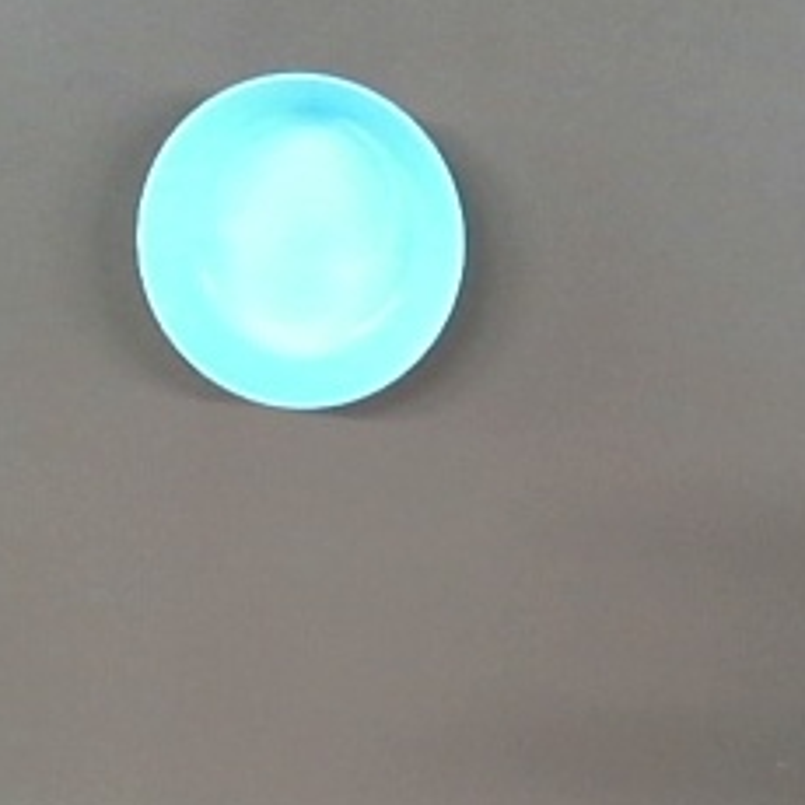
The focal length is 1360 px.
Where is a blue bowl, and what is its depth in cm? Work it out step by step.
Position in the image: (302, 239)
Edges: (301, 75), (301, 411)
Size in pixels = 411 - 75 = 336 px
Real size ≈ 12.5 cm
Distance from the camera = focal length * real size / size in pixels = 1360 * 12.5 / 336 = 50.6 cm
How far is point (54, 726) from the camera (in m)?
0.603
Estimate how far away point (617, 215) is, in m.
0.535
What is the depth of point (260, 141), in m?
0.520
